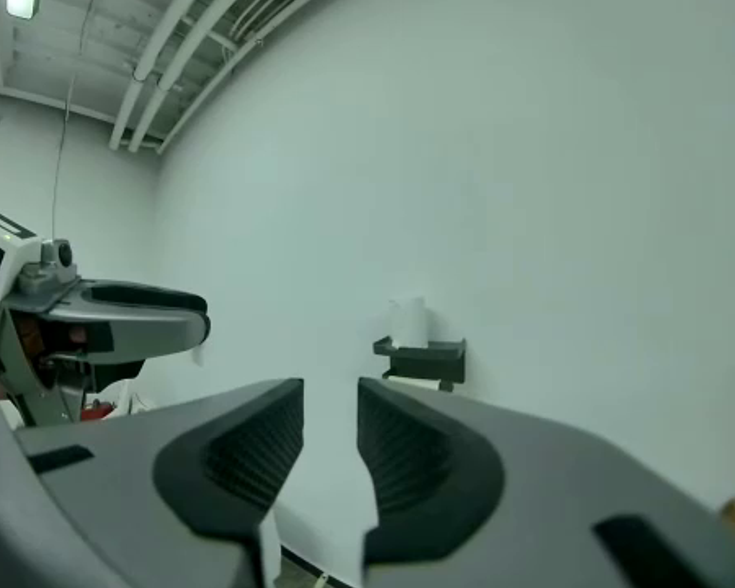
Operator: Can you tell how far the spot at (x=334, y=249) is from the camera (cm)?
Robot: It's 63.5 cm away.
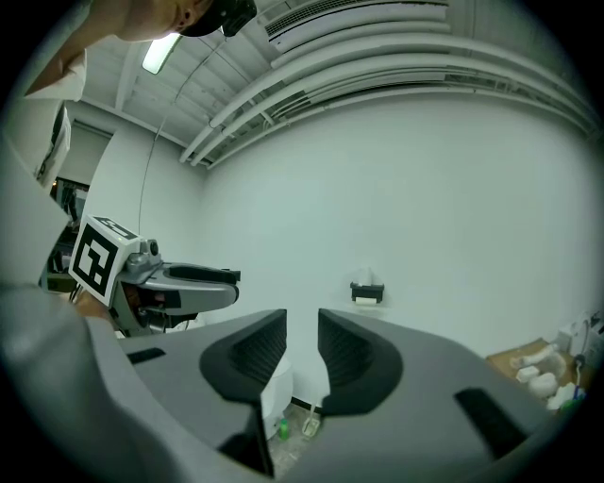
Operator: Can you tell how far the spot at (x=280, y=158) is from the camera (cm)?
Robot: It's 115.3 cm away.
